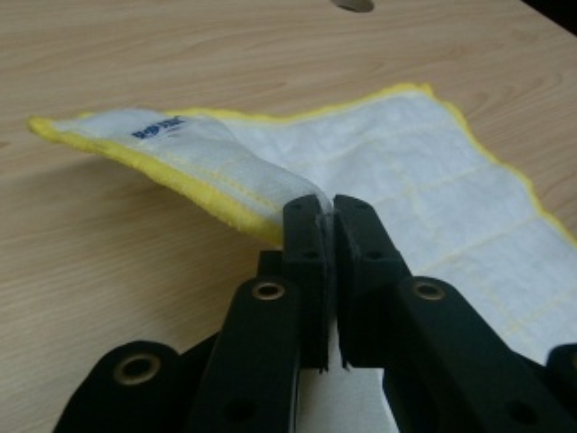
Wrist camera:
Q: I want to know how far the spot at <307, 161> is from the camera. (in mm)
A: I'd estimate 241 millimeters.
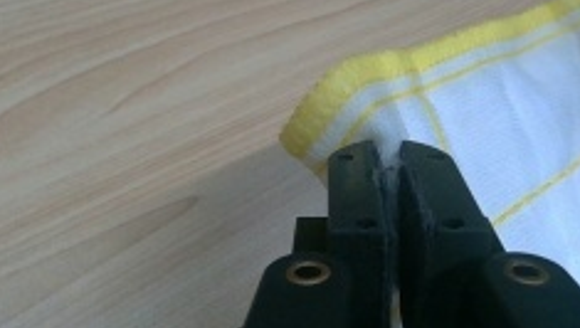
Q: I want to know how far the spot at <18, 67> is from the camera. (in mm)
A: I'd estimate 205 millimeters.
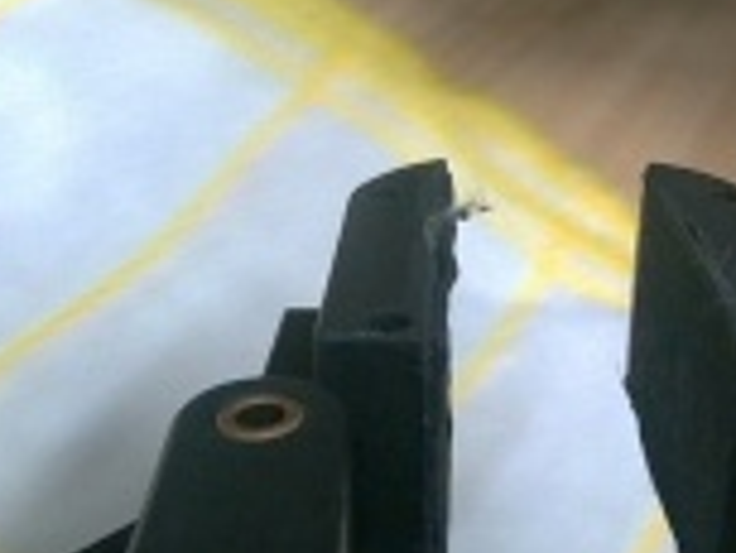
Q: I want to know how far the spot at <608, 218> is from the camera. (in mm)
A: I'd estimate 180 millimeters.
